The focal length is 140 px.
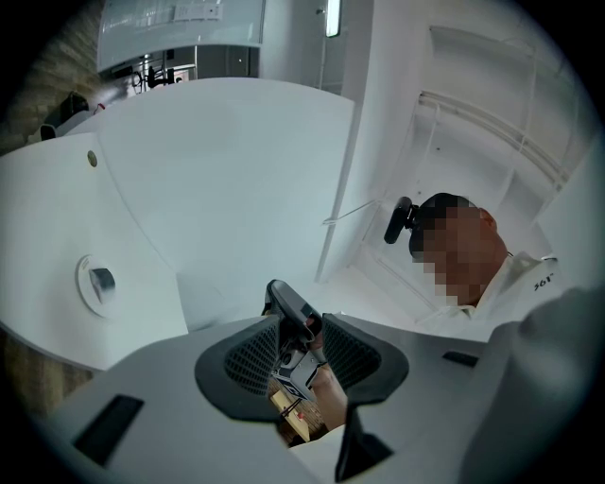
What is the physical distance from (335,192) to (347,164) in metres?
0.266

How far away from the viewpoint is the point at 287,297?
0.197m

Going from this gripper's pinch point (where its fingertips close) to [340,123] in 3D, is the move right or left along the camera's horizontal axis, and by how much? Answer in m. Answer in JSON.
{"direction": "right", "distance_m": 0.263}

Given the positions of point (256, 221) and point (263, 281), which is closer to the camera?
point (256, 221)

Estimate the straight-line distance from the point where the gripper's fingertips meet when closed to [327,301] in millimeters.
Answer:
2373

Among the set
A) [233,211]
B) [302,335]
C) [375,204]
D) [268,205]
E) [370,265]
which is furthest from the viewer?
[370,265]

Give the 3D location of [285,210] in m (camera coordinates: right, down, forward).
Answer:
(-0.114, -0.232, 1.003)

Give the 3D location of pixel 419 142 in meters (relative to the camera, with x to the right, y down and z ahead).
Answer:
(1.506, -1.293, 1.296)

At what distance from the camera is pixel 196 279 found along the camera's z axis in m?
0.824

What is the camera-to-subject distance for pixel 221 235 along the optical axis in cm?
78.4

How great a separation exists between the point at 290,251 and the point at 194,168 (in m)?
1.020

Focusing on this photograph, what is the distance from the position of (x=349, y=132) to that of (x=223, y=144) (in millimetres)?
905

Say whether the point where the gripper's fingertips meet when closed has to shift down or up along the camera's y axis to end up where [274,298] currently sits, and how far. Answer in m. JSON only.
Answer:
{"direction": "down", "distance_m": 0.029}

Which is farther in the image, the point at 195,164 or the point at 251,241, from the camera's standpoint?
the point at 251,241

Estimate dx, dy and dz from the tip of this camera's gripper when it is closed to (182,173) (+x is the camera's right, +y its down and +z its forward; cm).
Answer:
(-51.7, -35.0, 36.1)

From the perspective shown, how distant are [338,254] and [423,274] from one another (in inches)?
58.13

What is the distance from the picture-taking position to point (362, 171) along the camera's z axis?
1.234 m

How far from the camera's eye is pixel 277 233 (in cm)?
108.5

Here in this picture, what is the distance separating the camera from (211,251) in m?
0.795

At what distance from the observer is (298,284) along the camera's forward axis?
6.305 feet

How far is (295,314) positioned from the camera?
19.2 cm

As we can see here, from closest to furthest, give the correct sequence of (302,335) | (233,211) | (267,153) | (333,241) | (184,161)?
(302,335) < (184,161) < (267,153) < (233,211) < (333,241)

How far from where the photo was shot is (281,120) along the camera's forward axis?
1.949 feet

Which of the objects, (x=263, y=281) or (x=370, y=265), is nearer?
(x=263, y=281)

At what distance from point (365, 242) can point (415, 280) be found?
3.622ft

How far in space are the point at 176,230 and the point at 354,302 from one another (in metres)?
2.588

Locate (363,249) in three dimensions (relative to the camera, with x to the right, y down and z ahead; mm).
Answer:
(1145, 120, 2533)
